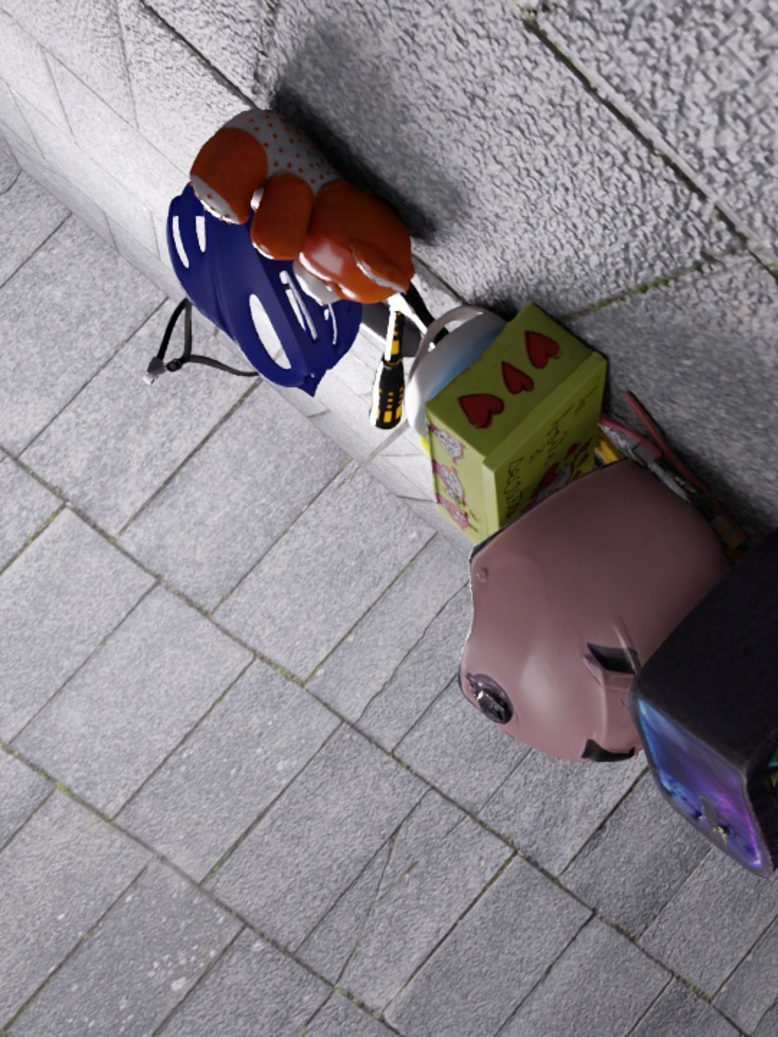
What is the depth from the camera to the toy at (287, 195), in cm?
98.2
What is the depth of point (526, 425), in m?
0.97
